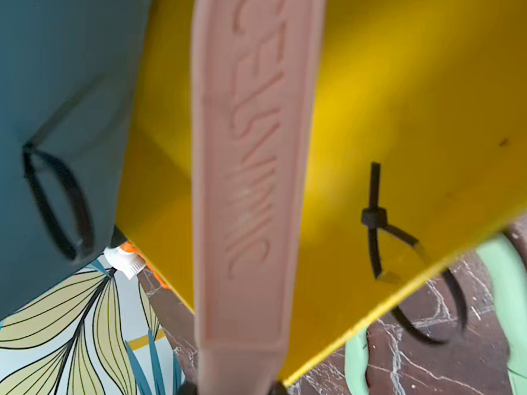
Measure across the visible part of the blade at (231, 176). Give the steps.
Physical size ~ 1.9 cm
Edges: (192, 172), (304, 184)
Apparent size = sqrt((304 - 192)**2 + (184 - 172)**2) = 113 px
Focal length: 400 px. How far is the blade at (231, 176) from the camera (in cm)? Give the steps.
Distance = focal length * physical size / apparent size = 400 * 1.9 / 113 = 6.7 cm
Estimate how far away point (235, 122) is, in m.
0.06
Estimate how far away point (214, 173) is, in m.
0.07
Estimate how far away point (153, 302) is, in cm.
60.5
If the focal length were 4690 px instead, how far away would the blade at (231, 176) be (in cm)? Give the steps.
Distance = focal length * physical size / apparent size = 4690 * 1.9 / 113 = 78.9 cm
